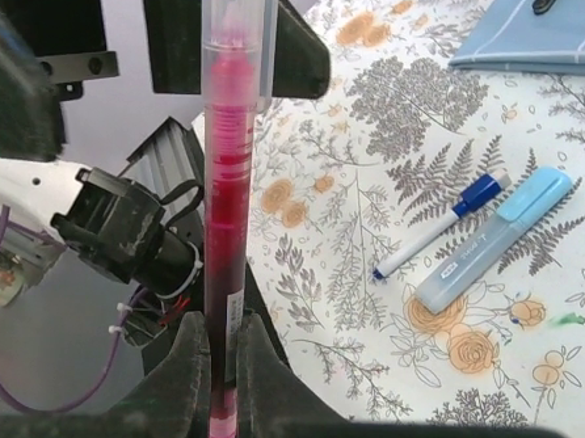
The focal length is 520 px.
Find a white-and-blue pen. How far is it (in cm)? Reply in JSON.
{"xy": [492, 184], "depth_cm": 34.6}
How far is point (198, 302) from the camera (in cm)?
50.9
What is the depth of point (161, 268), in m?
0.50
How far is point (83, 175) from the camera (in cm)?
44.9
